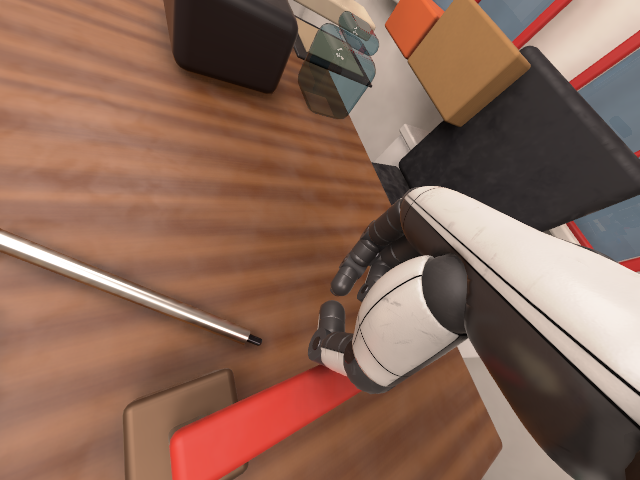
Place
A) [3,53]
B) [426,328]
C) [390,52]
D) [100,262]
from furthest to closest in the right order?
1. [390,52]
2. [3,53]
3. [100,262]
4. [426,328]

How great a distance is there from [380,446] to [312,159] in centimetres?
42.7

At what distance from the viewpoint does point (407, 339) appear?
10.0 cm

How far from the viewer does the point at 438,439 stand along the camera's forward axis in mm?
319

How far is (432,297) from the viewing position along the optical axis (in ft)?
0.306

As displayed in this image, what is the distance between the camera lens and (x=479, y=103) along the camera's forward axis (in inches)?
29.54

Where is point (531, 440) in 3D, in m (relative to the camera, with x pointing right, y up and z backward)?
(0.891, -0.844, -1.023)

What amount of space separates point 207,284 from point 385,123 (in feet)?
5.123

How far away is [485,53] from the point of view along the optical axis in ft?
2.222

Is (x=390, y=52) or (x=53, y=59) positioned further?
(x=390, y=52)

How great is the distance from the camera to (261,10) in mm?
337

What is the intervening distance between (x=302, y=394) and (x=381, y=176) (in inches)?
36.01

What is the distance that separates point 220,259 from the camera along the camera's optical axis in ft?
0.921

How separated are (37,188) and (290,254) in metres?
0.255

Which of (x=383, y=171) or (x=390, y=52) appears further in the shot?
(x=390, y=52)

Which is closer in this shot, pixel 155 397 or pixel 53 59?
pixel 155 397

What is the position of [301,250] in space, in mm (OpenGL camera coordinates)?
(-26, -15, -343)

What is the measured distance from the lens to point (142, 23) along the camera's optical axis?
0.383 meters

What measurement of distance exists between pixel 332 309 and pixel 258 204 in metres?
0.204

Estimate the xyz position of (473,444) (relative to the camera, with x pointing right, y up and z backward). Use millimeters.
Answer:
(217, -290, -344)

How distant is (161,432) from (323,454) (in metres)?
0.167

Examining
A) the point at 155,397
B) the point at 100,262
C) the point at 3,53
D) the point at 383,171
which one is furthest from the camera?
the point at 383,171

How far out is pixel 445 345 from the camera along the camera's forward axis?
0.318ft
